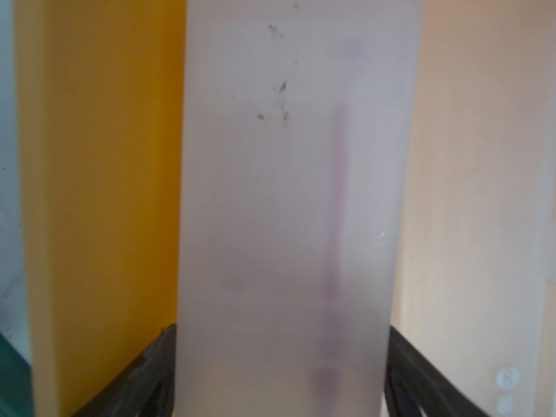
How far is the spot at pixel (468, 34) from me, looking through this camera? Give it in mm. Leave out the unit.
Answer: 113
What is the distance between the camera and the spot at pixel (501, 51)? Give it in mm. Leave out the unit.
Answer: 114
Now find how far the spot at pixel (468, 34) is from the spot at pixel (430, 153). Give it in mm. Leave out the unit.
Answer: 57
